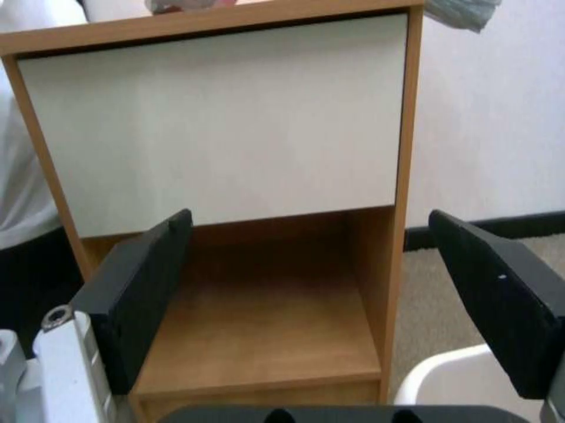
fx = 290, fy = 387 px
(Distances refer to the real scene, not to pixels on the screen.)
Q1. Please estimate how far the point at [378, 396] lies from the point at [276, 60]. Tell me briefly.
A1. About 38.6 cm apart.

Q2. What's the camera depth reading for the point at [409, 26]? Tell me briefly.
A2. Approximately 24.7 cm.

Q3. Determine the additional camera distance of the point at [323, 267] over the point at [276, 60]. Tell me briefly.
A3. About 34.0 cm further away.

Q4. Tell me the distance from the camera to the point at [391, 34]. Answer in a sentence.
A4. It's about 24.5 cm away.

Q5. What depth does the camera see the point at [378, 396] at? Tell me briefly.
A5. 42.9 cm, roughly.

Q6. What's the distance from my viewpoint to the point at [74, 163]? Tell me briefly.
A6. Depth: 29.0 cm.

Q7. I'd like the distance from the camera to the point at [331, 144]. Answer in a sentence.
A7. The point at [331, 144] sits about 28.2 cm away.

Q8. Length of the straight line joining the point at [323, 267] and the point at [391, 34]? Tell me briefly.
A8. ~40.1 cm

